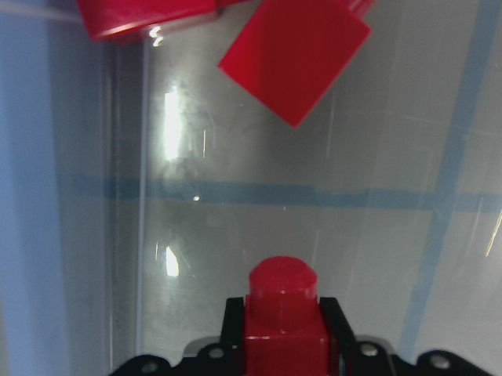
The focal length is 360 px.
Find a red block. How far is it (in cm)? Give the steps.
Location: (285, 329)
Edges: (245, 316), (321, 316)
Size in the image = 321 - 245 = 76 px
Actual size ~ 2.9 cm
Depth = focal length * actual size / size in the image = 360 * 2.9 / 76 = 13.7 cm
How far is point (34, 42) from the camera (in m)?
0.104
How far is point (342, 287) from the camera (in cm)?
18.5
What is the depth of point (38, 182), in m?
0.122
